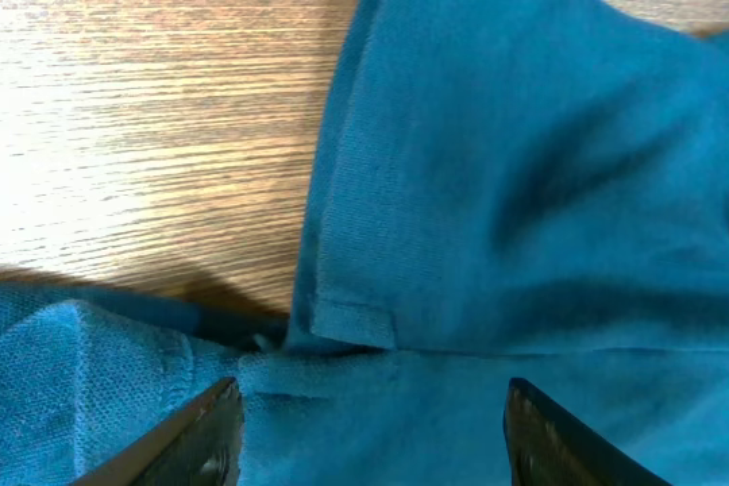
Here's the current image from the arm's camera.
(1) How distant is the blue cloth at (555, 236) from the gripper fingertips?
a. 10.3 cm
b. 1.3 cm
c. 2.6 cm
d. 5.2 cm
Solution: a
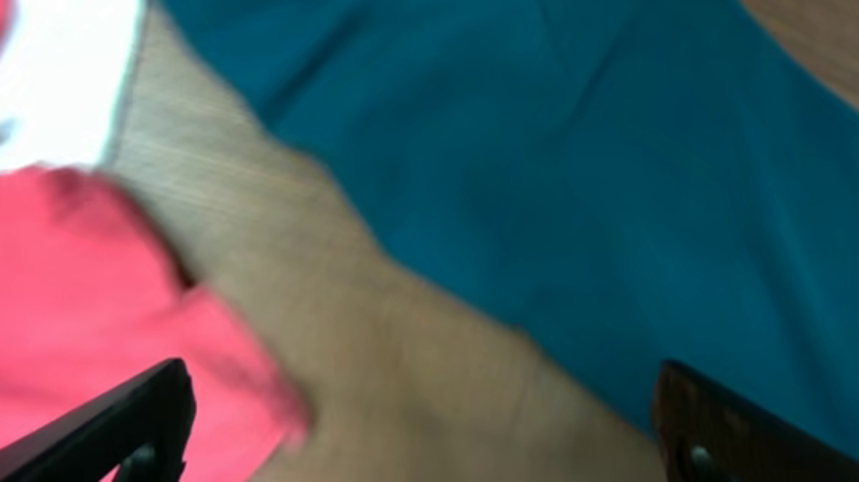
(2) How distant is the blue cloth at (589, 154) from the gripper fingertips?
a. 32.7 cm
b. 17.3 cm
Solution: b
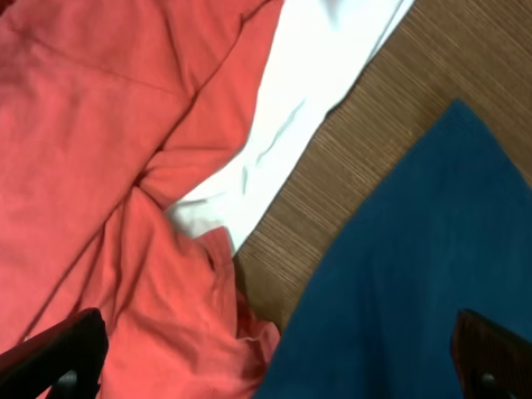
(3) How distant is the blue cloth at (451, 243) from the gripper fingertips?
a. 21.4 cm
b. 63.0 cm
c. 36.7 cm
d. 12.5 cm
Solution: a
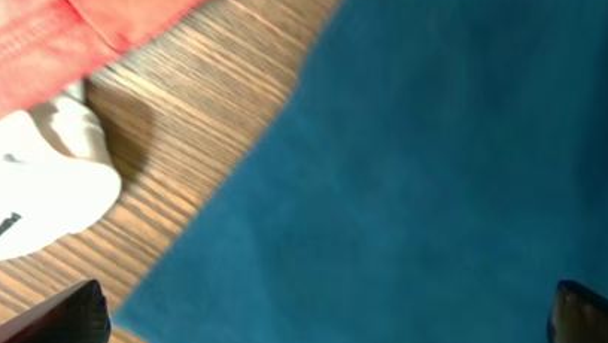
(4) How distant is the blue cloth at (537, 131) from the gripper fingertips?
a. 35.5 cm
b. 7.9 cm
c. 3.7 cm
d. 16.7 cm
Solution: b
